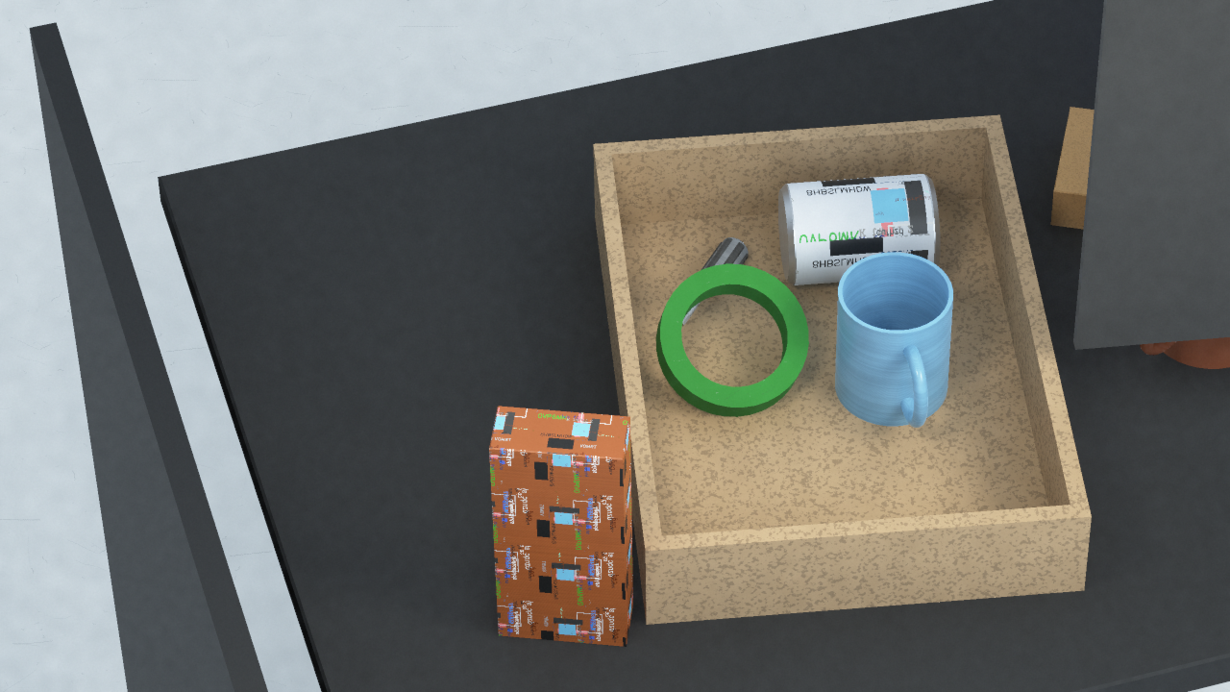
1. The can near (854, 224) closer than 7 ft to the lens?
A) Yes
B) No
B)
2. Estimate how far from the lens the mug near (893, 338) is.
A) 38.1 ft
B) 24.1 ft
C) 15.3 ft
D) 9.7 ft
D)
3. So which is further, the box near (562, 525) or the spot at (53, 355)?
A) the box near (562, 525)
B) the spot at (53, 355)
B)
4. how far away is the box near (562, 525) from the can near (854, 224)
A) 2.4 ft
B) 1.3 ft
B)
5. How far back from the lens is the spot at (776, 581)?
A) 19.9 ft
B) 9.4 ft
B)
